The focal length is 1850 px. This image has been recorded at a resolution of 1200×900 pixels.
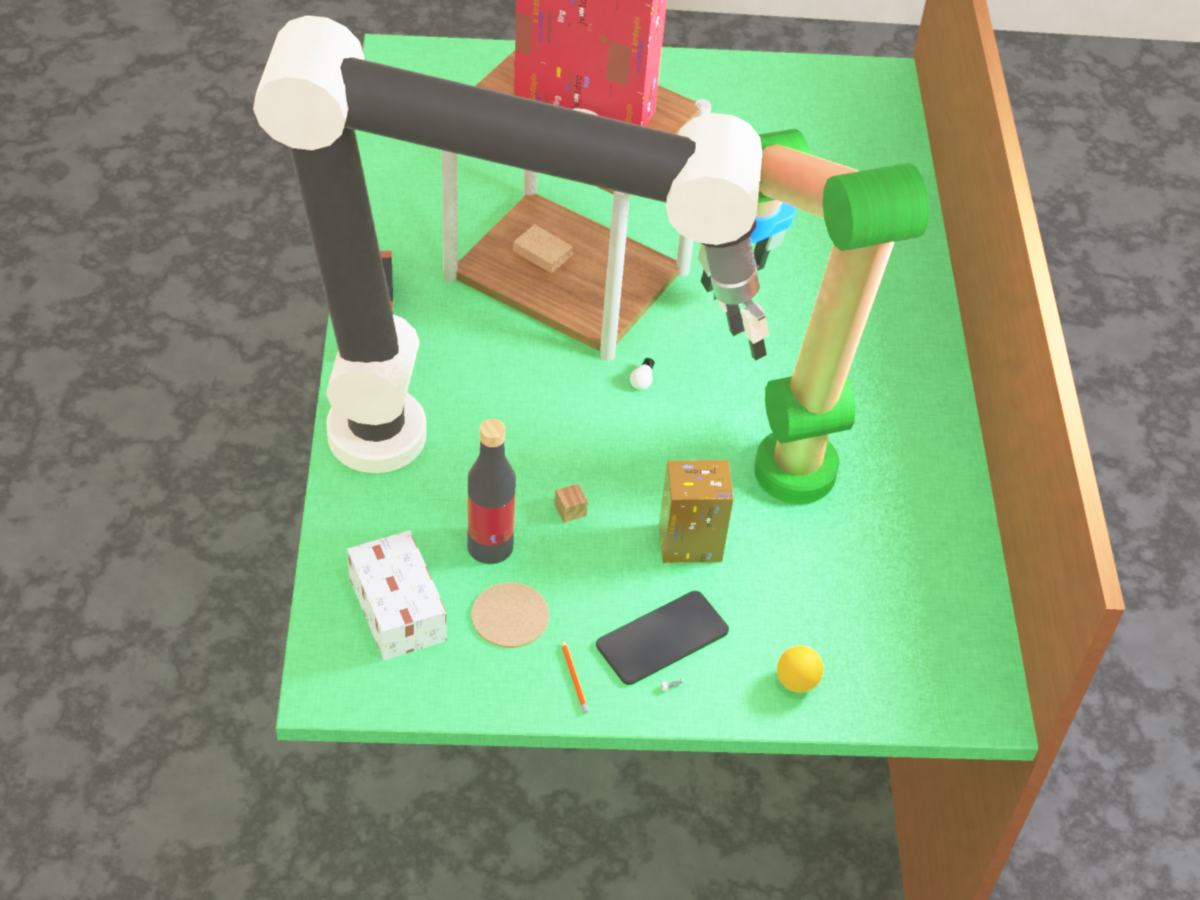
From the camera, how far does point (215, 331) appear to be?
365.4cm

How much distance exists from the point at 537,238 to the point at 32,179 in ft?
5.422

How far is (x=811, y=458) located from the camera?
7.945 feet

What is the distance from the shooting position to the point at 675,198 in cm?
204.4

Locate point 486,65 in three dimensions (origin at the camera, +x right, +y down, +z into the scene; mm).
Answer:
(-185, -627, 3019)

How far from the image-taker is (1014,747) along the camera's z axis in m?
2.235

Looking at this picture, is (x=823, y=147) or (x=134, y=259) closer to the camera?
(x=823, y=147)

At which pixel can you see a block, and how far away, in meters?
(571,503), 2.397 meters

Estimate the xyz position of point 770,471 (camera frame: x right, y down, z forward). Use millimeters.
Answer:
(225, 28, 2448)

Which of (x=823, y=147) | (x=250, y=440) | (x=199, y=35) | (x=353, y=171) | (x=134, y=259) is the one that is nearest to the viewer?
(x=353, y=171)

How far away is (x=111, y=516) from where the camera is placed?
334.5 cm

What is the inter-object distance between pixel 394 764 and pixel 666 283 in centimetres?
94.4

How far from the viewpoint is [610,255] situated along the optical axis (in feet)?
8.063

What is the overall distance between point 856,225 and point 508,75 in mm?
690

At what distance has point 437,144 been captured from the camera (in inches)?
80.52

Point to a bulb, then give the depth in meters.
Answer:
(642,374), 2.555 meters

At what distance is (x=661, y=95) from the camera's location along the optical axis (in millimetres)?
2503

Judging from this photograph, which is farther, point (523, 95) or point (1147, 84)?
point (1147, 84)

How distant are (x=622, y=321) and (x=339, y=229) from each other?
1.935 feet
